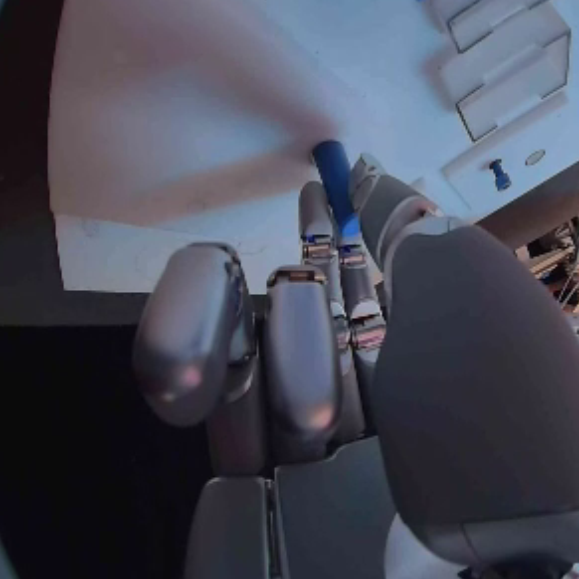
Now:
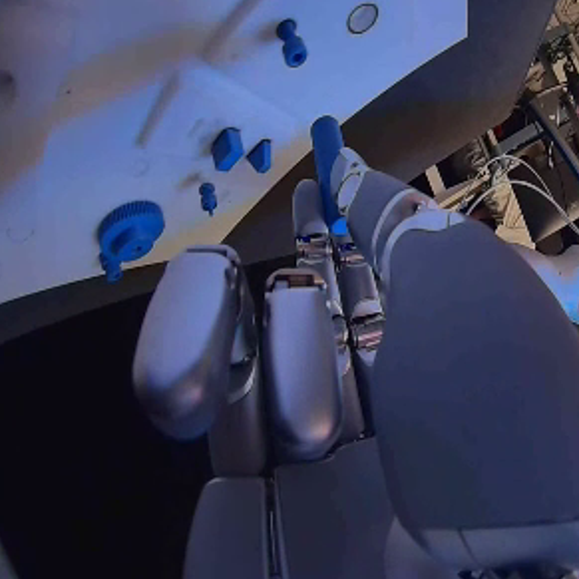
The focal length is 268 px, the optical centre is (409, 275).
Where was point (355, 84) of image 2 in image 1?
[511, 188]
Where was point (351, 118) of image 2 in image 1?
[496, 208]
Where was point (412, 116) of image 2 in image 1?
[534, 206]
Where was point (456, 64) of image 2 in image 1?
[574, 170]
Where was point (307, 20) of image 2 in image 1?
[506, 153]
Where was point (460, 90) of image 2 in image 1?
[571, 186]
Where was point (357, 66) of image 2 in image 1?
[517, 177]
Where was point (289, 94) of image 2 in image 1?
[473, 193]
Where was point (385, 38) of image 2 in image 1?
[539, 160]
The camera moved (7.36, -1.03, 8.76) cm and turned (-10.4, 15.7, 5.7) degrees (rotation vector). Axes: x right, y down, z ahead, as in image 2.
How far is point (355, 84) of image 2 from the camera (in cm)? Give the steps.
In image 1: (511, 188)
Lens distortion: too large to triangulate
Depth by eye ≈ 21.1 cm
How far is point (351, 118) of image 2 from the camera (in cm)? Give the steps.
In image 1: (496, 208)
Lens distortion: too large to triangulate
Depth by eye ≈ 26.5 cm
